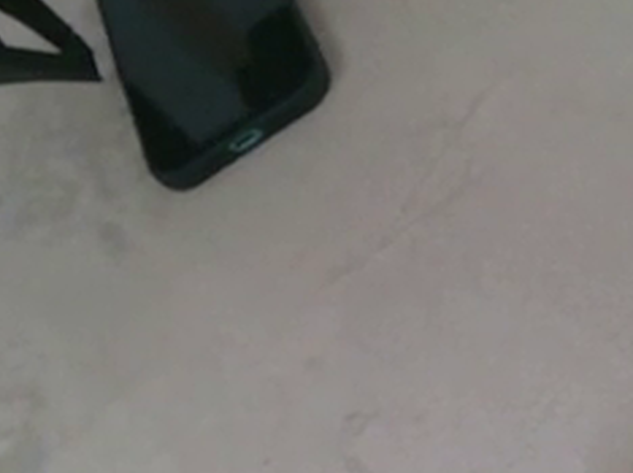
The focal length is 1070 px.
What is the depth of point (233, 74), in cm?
38.5
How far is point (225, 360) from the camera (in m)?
0.340
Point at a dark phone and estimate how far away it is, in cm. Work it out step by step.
Location: (220, 63)
Opposite edges: (123, 86), (293, 1)
Span in pixels = sqrt((293 - 123)^2 + (86 - 1)^2) = 190 px
Physical span: about 7.5 cm
Depth = focal length * physical span / span in pixels = 1070 * 7.5 / 190 = 42.2 cm
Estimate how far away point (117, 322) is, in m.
0.368
